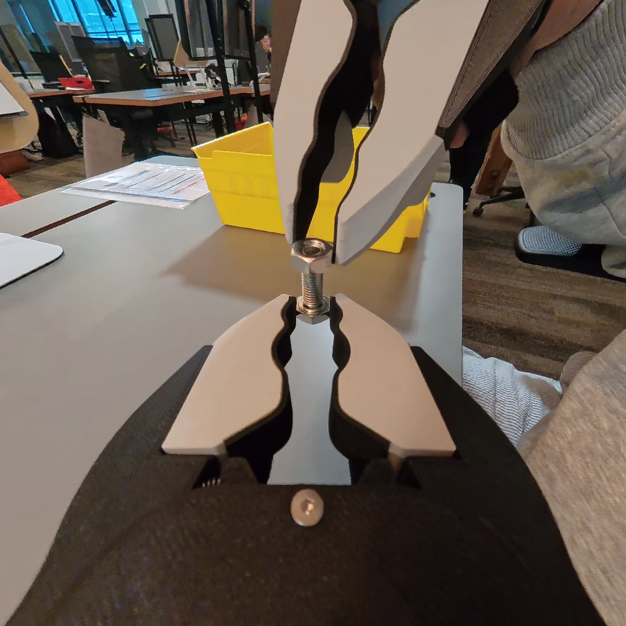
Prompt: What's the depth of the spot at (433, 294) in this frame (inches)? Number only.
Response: 11.6

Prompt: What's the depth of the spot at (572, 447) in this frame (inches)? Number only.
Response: 6.2

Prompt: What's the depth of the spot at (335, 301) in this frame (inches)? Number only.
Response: 4.7

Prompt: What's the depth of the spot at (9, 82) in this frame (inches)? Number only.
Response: 11.8

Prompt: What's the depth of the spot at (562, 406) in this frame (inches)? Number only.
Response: 6.8

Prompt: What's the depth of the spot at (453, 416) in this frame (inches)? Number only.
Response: 2.8

